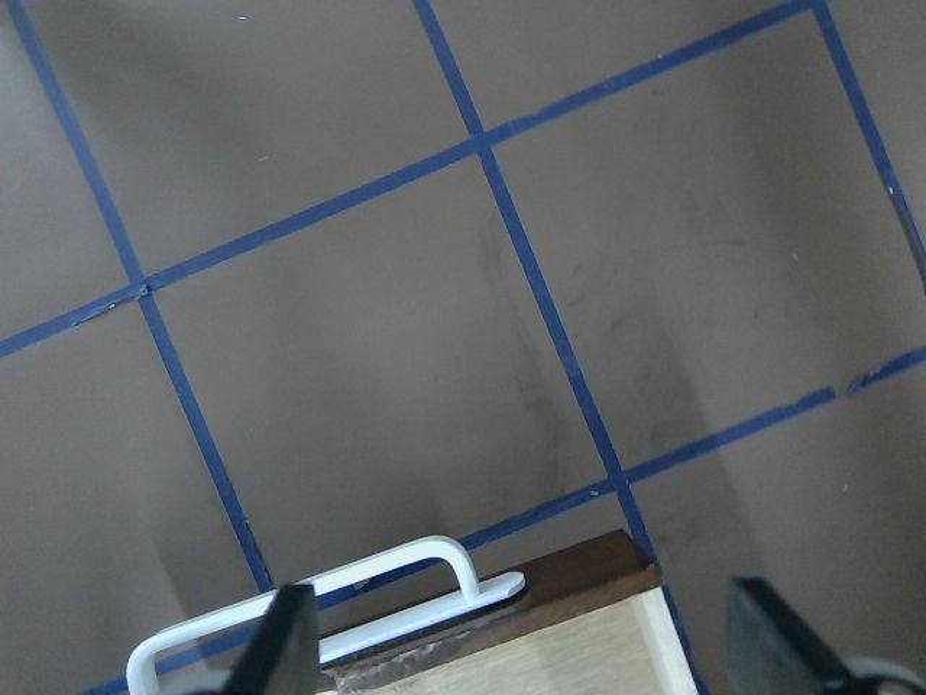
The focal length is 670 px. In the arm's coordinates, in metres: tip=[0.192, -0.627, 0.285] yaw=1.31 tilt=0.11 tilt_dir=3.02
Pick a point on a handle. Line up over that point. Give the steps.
Handle: at (473, 594)
Going straight down, the gripper lands at: (492, 439)
Gap right in the picture ≈ -0.012 m
Gap up in the picture ≈ -0.051 m
Picture right, in the arm's axes = (cos(yaw), sin(yaw)) = (cos(1.31), sin(1.31)) = (0.258, 0.966)
Picture up, in the arm's axes = (-sin(yaw), cos(yaw)) = (-0.966, 0.258)
Move = gap right × picture right + gap up × picture up = -0.012 × (0.258, 0.966) + (-0.051) × (-0.966, 0.258) = (0.046, -0.025) m
Goal = tip + move = (0.192, -0.627) + (0.046, -0.025) = (0.238, -0.652) m
Distance to move = √(0.046² + (-0.025)²) = 0.052 m
Lined up already (within 0.02 m)? 0.052 ≥ 0.02, so no
